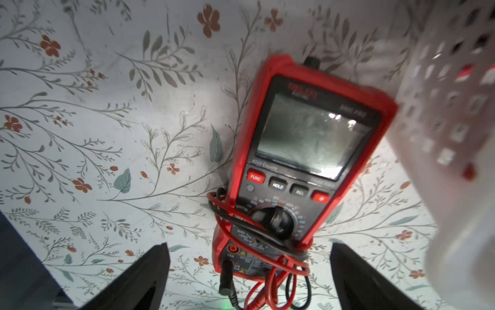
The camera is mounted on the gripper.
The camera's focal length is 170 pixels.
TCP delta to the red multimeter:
Right 1.6 in, up 2.3 in, forward 1.4 in.
